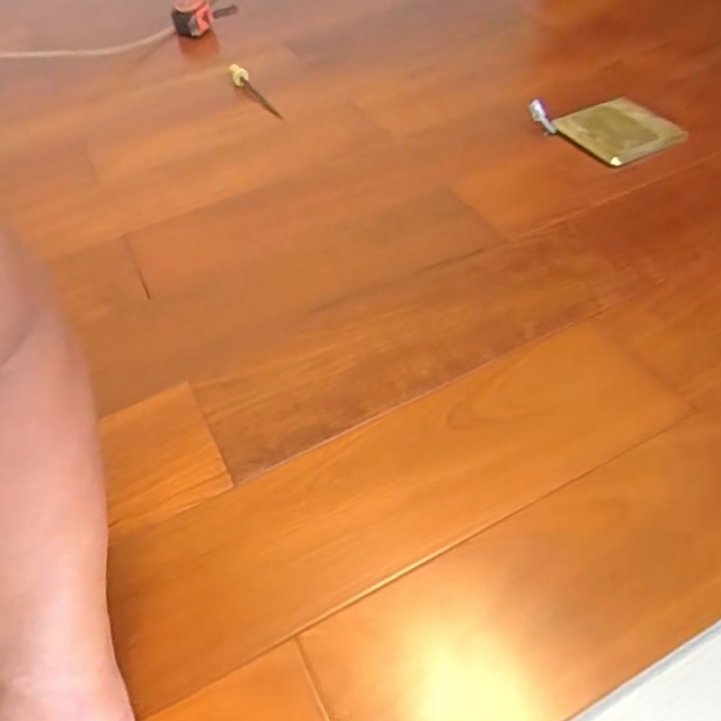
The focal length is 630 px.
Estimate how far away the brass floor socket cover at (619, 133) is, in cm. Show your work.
Endpoints: (552, 121), (687, 136)
Physical size ≈ 16.4 cm
Size in the image = √((687 - 552)² + (136 - 121)²) = 136 px
Distance from the camera = focal length × physical size / size in the image = 630 × 16.4 / 136 = 76.0 cm
